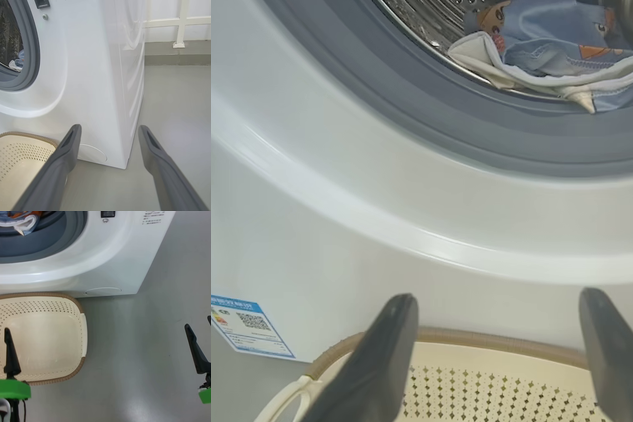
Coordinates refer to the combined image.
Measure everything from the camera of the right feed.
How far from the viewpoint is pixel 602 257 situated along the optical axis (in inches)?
10.01

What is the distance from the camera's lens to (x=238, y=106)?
0.844 ft

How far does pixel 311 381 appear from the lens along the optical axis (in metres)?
0.32

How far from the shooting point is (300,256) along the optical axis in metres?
0.32

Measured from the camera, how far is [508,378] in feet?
1.14

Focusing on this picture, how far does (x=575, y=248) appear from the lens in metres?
0.26

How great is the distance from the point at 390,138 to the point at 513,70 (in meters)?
0.10

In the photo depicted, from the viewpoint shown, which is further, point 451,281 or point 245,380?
point 245,380

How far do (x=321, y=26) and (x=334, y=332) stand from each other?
270 millimetres

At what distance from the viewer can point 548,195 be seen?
0.24 meters

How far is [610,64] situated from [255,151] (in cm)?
22.3

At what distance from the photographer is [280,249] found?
322 millimetres

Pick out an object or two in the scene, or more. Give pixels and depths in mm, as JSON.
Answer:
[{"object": "clothes", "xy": [553, 51], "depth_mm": 264}, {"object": "seal", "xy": [444, 131], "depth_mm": 234}]

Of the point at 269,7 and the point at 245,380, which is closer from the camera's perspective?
the point at 269,7

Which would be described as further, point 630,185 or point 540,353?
point 540,353

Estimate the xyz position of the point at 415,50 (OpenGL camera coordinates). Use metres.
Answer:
(-0.003, 0.103, -0.274)

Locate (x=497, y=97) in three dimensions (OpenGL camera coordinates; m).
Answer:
(0.049, 0.074, -0.266)

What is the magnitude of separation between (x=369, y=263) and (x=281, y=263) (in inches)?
2.87
